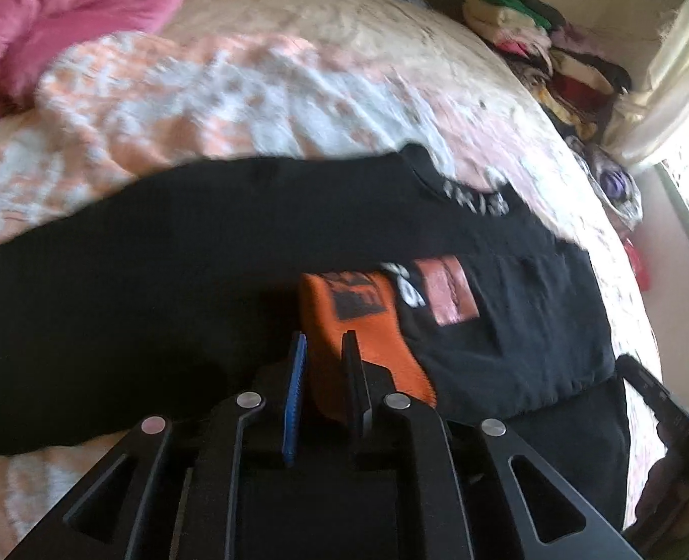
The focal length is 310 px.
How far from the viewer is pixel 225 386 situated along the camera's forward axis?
0.127 metres

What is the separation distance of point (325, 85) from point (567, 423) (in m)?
0.415

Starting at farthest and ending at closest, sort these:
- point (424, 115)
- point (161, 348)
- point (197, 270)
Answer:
point (424, 115)
point (197, 270)
point (161, 348)

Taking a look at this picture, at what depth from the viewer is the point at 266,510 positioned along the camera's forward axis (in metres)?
0.109

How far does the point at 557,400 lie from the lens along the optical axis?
0.202 m

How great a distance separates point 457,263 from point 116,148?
0.274 metres

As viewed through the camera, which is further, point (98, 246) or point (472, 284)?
point (472, 284)

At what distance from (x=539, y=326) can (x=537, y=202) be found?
0.683 feet

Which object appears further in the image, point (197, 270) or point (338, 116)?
point (338, 116)

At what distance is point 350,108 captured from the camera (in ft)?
0.953

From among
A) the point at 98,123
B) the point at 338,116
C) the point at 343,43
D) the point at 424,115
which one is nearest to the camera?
the point at 98,123

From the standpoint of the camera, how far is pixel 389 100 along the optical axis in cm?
33.6

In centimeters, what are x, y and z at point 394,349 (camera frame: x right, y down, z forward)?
(2.6, 3.5, 15.4)

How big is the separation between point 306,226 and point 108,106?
24.1 centimetres

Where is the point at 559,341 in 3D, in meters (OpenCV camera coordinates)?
(0.197, 0.058, 0.230)

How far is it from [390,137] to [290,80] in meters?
0.129

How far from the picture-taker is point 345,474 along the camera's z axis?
132 millimetres

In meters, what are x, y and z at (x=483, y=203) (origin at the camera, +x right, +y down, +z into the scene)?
(0.133, -0.071, 0.268)

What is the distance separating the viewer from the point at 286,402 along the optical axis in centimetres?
7.2

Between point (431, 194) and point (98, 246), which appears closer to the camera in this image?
point (98, 246)

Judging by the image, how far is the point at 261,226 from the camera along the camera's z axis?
0.172 m

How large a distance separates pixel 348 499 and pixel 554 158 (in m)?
0.675

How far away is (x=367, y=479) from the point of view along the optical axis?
13.4 cm
